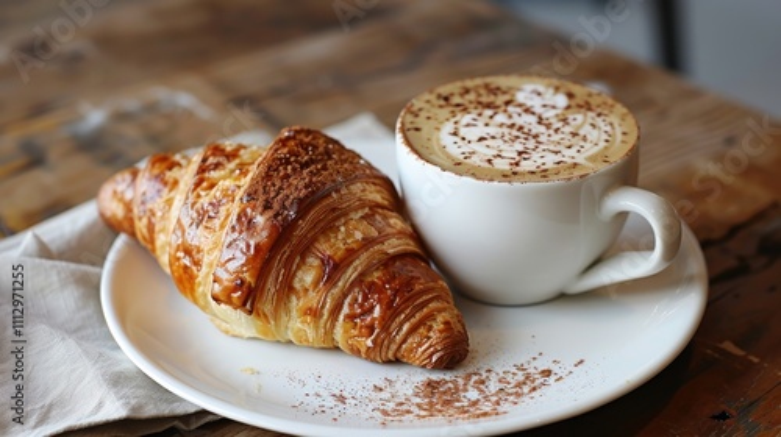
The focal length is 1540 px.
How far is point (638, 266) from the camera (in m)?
0.599
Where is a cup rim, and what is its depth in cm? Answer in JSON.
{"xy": [558, 180], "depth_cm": 57.4}
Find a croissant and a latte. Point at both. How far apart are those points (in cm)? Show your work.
Croissant: at (291, 248), depth ≈ 57.3 cm
Latte: at (519, 128), depth ≈ 61.2 cm
Difference in the image plane ≈ 10.0 cm
Depth difference = 61.2 − 57.3 = 3.9 cm
Straight-line distance = √(difference in the image plane² + depth difference²) = √(10.0² + 3.9²) = 10.7 cm
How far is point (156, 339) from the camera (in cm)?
60.3
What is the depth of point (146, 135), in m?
0.799
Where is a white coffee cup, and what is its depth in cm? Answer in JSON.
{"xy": [533, 228], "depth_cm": 58.7}
